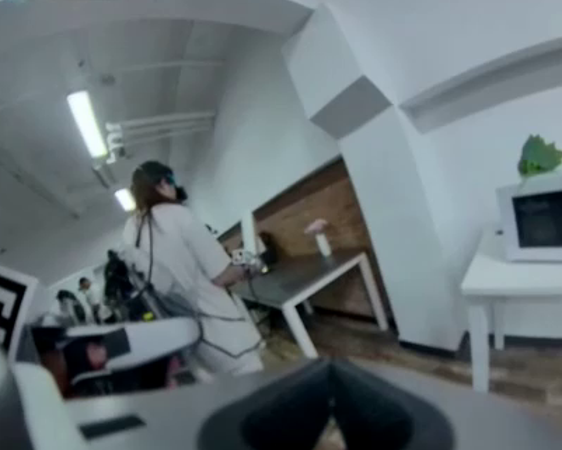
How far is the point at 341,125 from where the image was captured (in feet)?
3.564

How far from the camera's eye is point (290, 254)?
2453 mm

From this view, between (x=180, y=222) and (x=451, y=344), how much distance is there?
1.514 meters

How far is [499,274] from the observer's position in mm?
394

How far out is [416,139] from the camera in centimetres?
88.7

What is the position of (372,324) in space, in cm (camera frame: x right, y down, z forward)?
(79.7, 89.6, 162.9)

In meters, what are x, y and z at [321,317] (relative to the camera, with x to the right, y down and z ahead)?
(0.436, 1.051, 2.210)

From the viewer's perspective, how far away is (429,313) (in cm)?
93.4

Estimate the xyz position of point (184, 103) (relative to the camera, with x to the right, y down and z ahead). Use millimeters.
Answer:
(-1350, -1646, 2703)

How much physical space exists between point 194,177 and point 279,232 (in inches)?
118.41

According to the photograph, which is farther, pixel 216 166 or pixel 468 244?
pixel 216 166

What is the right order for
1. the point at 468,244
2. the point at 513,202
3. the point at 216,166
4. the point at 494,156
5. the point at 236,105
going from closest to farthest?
the point at 513,202
the point at 494,156
the point at 468,244
the point at 236,105
the point at 216,166

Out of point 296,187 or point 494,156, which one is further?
point 296,187

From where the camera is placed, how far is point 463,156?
0.765 m

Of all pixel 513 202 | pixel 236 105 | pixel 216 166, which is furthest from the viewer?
pixel 216 166

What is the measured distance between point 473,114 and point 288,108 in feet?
4.110

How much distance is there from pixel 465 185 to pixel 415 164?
29.6cm

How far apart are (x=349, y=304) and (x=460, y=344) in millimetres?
1084

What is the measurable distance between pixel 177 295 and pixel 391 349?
1.415m

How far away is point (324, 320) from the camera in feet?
6.948

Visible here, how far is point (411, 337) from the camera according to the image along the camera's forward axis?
3.540ft

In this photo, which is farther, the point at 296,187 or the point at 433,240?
the point at 296,187

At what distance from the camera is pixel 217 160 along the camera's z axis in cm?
309.2
